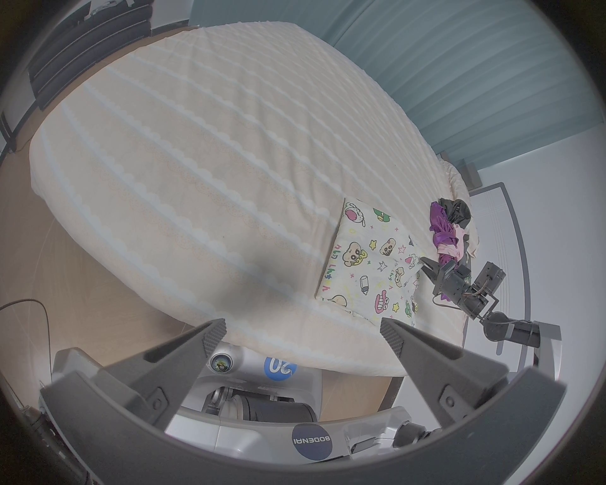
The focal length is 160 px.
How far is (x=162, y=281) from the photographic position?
0.545 feet

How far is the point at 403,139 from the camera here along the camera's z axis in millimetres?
631

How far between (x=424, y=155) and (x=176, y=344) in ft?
3.855

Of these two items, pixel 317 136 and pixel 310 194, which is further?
pixel 317 136

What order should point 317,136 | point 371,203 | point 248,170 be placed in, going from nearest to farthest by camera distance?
point 248,170 → point 317,136 → point 371,203

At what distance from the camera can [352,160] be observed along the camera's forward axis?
0.381m

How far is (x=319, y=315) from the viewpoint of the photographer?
0.260m

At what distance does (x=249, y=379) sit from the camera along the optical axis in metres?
0.311

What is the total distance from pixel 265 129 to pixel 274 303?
314 mm

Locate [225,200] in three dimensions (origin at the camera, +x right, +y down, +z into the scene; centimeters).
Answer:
(-11.2, -6.1, 22.2)

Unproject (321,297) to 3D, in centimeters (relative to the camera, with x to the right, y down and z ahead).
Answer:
(3.0, 8.7, 25.2)

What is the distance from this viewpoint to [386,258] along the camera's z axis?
0.326 metres

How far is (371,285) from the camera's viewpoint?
0.938 ft

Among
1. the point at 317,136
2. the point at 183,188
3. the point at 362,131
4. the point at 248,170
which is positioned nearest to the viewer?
the point at 183,188

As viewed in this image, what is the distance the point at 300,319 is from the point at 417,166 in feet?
2.706

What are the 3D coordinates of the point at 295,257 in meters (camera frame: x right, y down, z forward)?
(-0.011, 0.023, 0.259)

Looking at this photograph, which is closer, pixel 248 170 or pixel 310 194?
pixel 248 170

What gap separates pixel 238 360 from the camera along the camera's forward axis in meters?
0.312

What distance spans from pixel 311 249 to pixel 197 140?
26.5cm

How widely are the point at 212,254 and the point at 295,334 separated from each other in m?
0.172

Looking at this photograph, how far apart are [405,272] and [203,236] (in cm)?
42.3

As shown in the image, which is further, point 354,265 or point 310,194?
point 310,194

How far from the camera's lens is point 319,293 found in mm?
251
